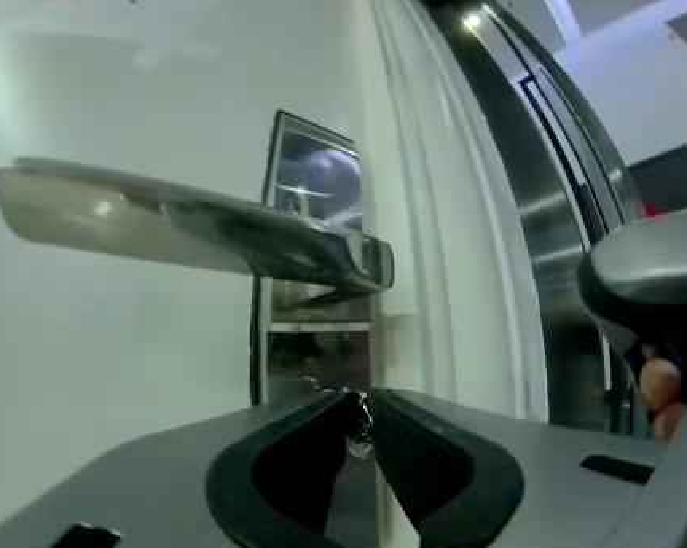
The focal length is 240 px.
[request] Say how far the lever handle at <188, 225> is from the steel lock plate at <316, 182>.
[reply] 11.2 cm
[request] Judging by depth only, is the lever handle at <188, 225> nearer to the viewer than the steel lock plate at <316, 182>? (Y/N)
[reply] Y
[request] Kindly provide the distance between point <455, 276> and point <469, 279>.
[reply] 1.5 cm
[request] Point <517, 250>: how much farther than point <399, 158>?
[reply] 12.9 cm
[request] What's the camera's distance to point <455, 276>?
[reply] 16.1 cm
